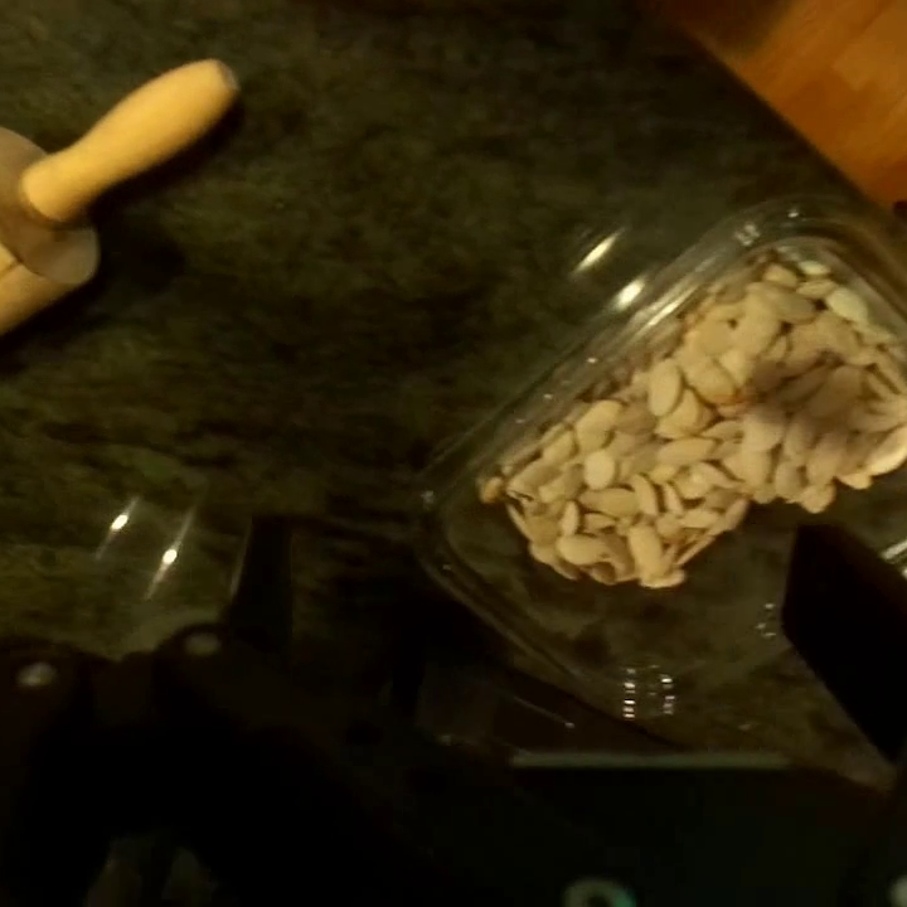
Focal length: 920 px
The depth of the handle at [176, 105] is 0.292 metres.
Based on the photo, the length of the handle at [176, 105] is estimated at 0.083 metres.
